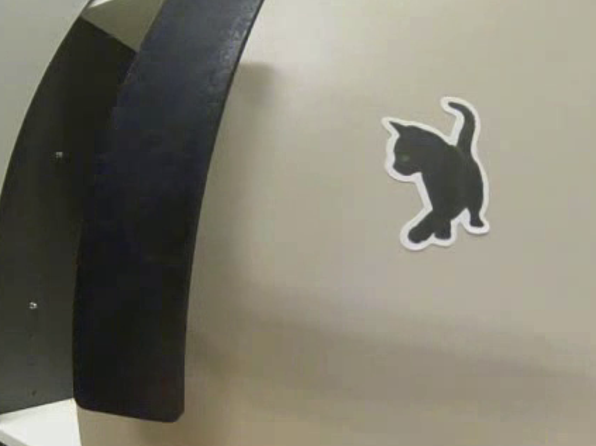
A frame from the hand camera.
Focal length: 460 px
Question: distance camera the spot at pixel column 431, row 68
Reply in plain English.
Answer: 0.162 meters or so.

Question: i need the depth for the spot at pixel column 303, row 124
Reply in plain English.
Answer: Looks like 0.160 meters.

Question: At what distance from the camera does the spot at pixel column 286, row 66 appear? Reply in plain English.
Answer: Around 0.166 meters.

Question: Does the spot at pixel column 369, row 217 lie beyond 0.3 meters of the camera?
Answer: No.

